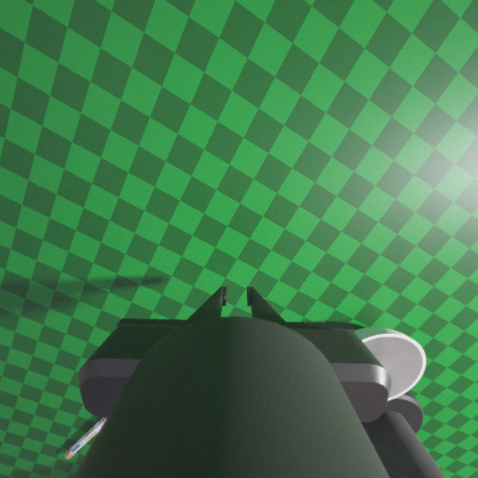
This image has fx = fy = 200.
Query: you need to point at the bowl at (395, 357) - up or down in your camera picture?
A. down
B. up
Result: A. down
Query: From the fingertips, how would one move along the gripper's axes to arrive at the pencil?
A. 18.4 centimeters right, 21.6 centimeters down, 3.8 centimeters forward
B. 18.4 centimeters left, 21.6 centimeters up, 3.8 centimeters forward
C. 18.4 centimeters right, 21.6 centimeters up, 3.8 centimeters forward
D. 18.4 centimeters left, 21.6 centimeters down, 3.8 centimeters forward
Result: D. 18.4 centimeters left, 21.6 centimeters down, 3.8 centimeters forward
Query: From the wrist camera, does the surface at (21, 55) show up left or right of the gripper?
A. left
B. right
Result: A. left
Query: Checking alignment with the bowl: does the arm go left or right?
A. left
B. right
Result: B. right
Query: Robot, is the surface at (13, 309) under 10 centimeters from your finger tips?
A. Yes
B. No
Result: B. No
